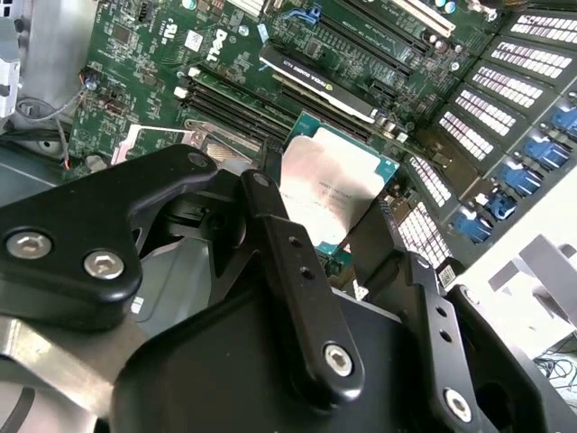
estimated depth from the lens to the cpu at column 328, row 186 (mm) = 148
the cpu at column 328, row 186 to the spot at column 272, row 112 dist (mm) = 187
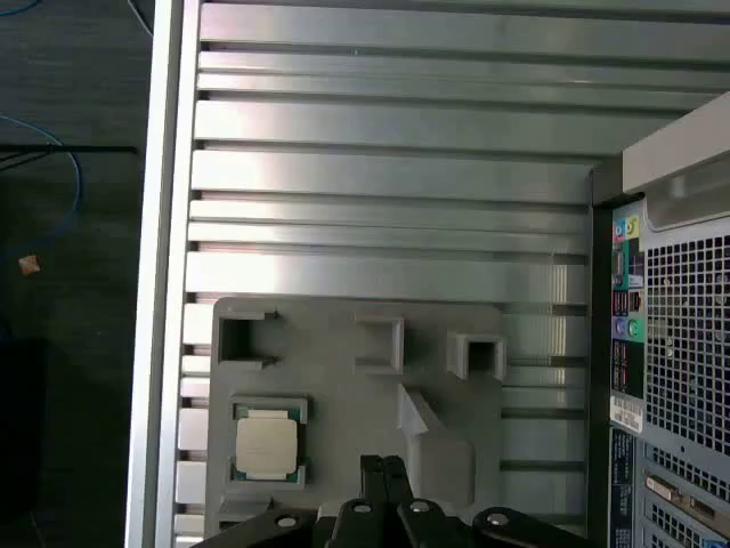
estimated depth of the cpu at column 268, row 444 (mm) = 319
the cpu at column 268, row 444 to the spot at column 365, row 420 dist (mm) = 72
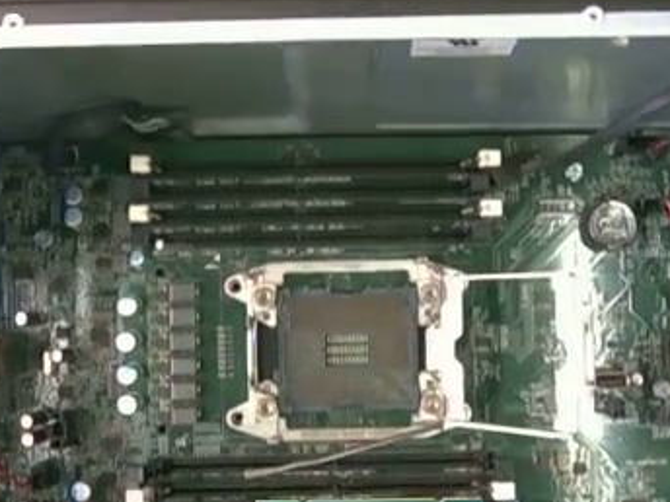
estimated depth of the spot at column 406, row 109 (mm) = 298
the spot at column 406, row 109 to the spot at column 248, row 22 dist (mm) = 123
